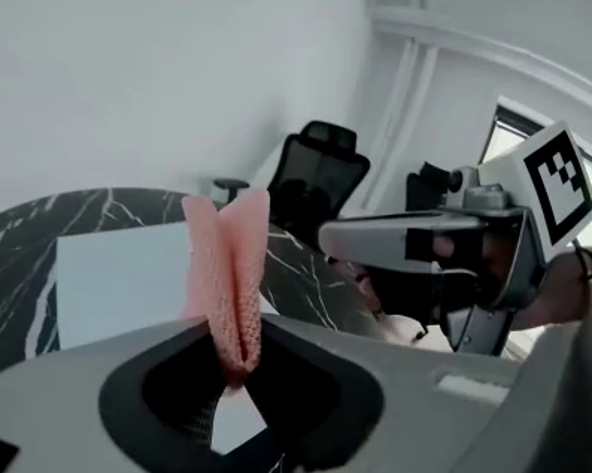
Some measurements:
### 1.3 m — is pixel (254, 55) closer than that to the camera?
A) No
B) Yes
B

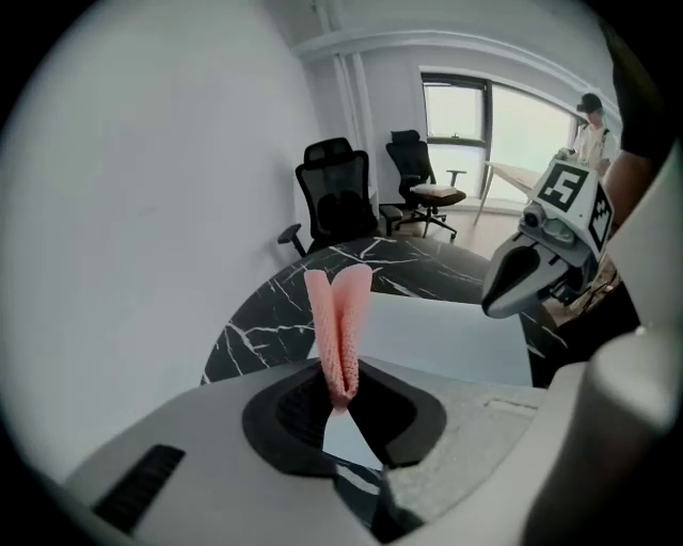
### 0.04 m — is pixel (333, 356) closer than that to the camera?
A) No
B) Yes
A

